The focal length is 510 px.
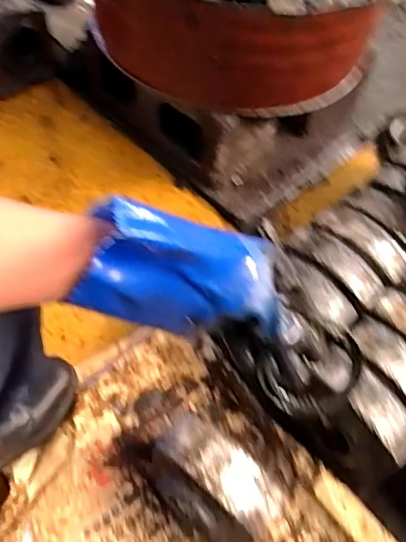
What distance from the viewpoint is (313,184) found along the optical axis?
1.054 m

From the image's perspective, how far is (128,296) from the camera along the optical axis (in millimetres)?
358

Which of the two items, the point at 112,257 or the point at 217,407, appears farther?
the point at 217,407

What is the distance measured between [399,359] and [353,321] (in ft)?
0.257

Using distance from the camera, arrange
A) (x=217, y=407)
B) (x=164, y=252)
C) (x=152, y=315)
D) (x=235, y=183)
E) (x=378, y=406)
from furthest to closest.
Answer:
(x=235, y=183), (x=217, y=407), (x=378, y=406), (x=152, y=315), (x=164, y=252)

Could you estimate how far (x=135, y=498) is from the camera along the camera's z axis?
0.732 m

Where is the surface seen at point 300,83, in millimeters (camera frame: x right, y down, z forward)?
(164, -315, 825)

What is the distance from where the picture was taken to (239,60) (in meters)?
0.777

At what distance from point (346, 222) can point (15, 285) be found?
58.0 centimetres

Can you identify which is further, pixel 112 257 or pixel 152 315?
pixel 152 315

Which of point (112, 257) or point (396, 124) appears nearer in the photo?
point (112, 257)

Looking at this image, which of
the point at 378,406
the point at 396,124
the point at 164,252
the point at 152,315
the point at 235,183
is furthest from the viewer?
the point at 396,124

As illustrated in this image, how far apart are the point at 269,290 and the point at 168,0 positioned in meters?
0.568

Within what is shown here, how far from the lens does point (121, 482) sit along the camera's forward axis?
0.752 m

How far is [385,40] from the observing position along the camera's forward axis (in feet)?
4.237

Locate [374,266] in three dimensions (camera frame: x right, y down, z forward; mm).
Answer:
(263, -9, 776)

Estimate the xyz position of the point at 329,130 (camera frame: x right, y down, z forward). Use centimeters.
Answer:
(28.7, -31.8, 112.1)

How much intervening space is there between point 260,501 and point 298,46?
0.630m

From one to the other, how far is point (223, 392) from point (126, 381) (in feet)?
0.486

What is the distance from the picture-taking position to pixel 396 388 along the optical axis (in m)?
0.677

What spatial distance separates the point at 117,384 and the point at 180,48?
532 mm

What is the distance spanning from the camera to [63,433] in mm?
752

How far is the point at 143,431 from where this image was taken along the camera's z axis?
76.4 centimetres
